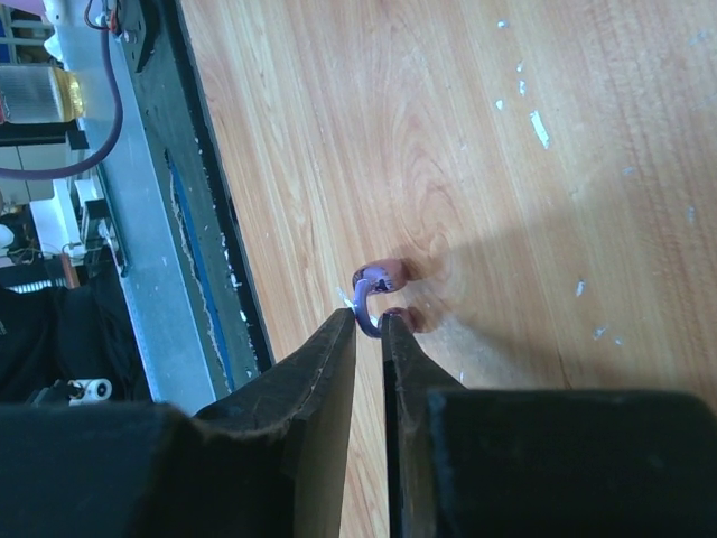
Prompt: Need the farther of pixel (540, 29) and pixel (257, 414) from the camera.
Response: pixel (540, 29)

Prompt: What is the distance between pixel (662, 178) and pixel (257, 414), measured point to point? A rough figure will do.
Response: 9 centimeters

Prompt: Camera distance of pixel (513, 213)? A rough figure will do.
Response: 12 centimeters

